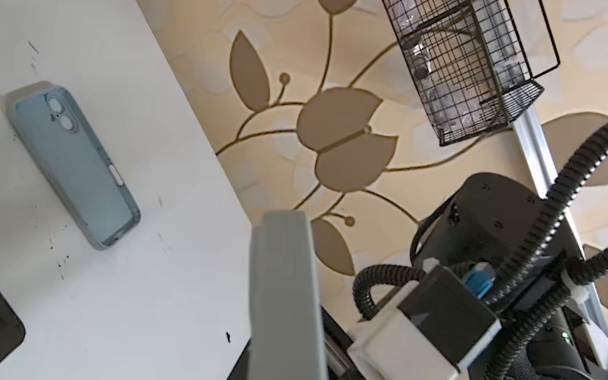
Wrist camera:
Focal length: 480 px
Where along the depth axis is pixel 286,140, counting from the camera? Roughly 0.757 m from the viewpoint.
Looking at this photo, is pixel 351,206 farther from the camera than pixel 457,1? yes
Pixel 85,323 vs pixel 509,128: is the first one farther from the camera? no
